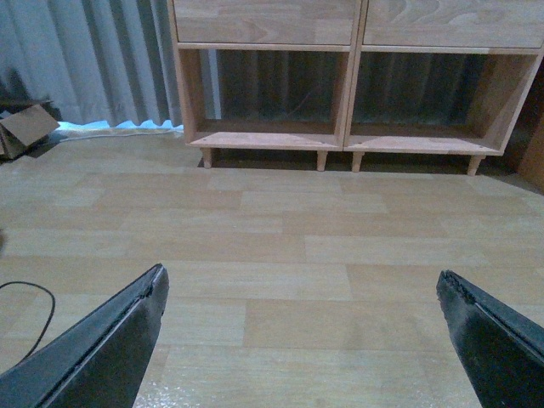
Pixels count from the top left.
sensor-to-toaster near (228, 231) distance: Toaster not found.
